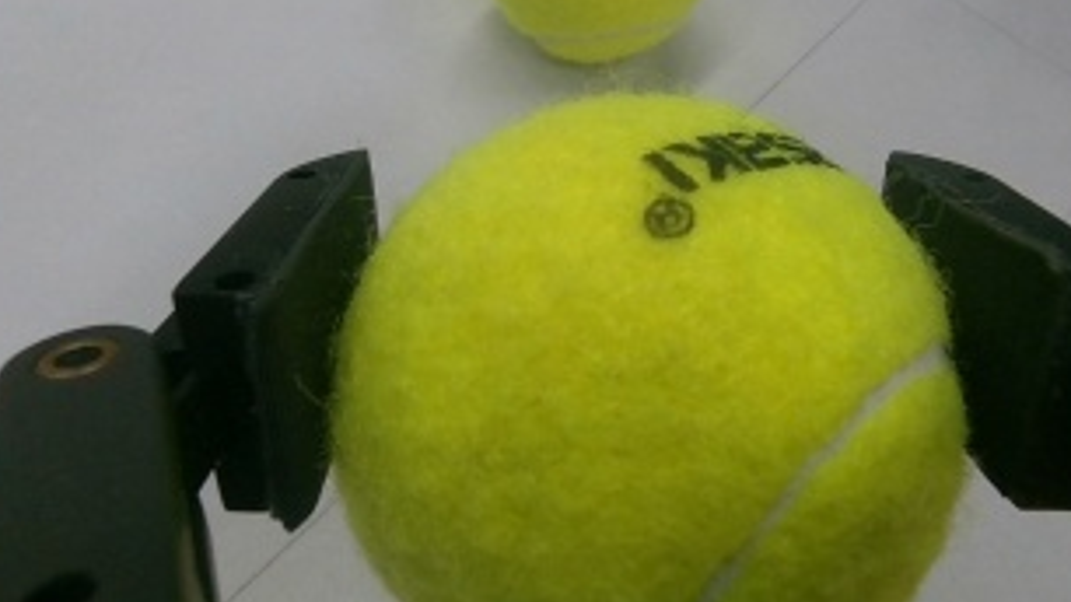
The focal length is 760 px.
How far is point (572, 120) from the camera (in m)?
0.09
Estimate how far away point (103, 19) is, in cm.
23.1
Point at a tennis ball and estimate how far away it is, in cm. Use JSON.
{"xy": [645, 411], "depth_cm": 6.7}
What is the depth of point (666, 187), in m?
0.07
